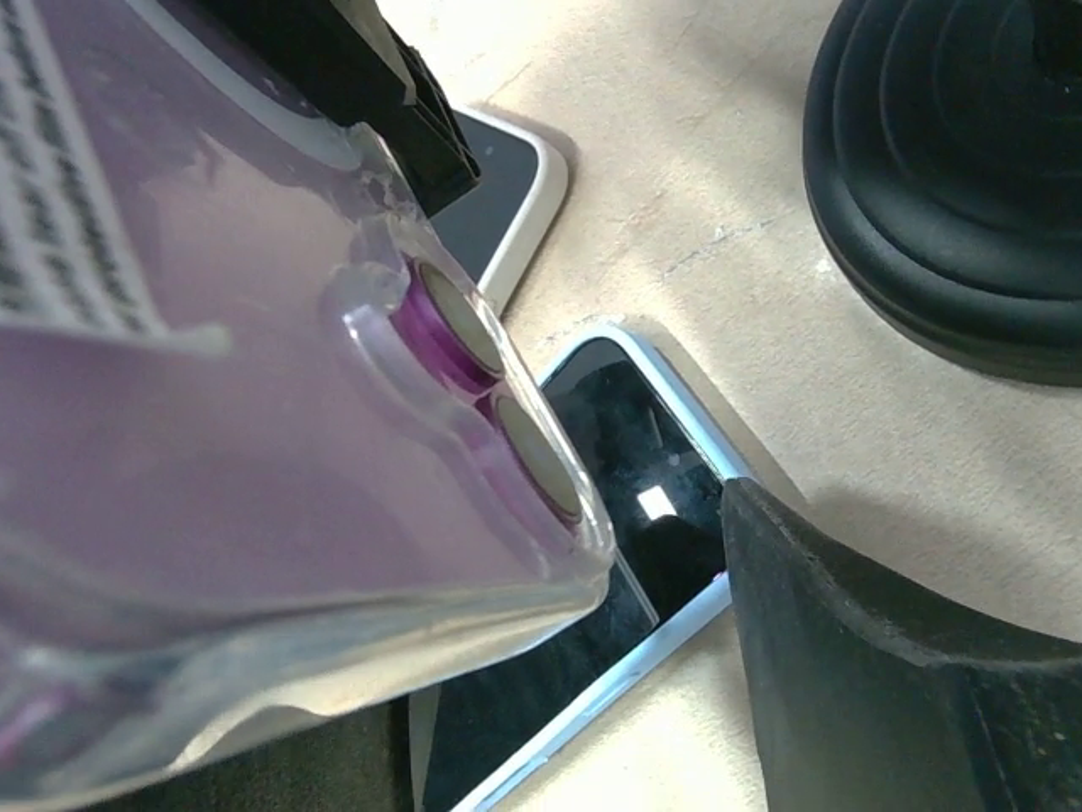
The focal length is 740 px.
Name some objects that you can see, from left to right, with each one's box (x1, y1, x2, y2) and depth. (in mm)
- white smartphone: [409, 326, 751, 812], 169 mm
- white smartphone: [431, 108, 568, 313], 216 mm

